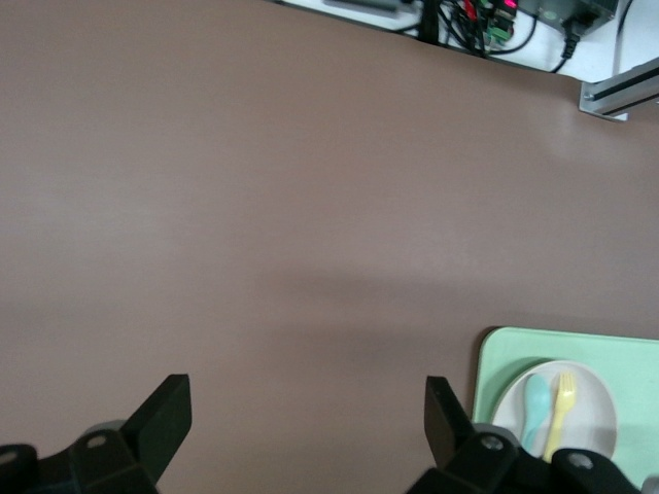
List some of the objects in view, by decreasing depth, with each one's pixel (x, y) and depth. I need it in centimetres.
1. mint green tray: [629, 367], 56.8 cm
2. white plate: [591, 424], 54.7 cm
3. yellow fork: [565, 397], 52.9 cm
4. light blue spoon: [538, 395], 52.1 cm

